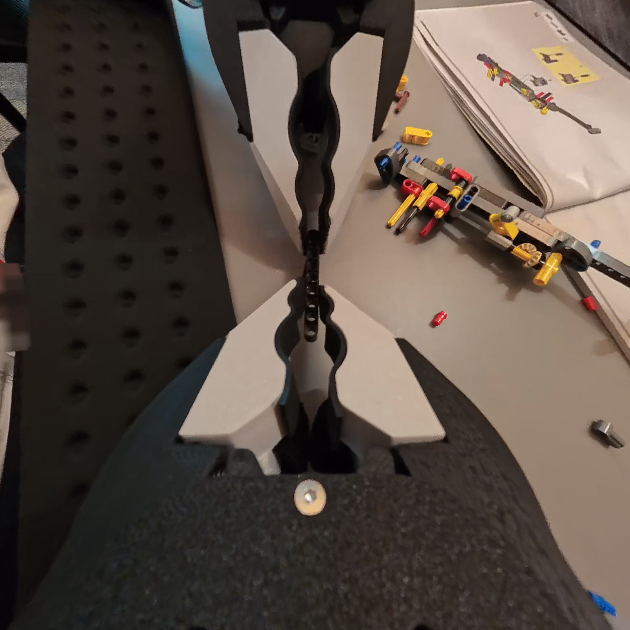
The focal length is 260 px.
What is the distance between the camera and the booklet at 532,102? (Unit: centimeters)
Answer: 25.2
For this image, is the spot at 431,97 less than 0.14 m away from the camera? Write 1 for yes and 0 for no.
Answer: 0
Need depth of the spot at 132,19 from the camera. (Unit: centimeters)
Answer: 19.9
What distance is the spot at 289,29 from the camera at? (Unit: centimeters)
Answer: 12.6
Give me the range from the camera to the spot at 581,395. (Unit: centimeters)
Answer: 17.5
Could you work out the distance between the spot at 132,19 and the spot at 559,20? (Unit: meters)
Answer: 0.456
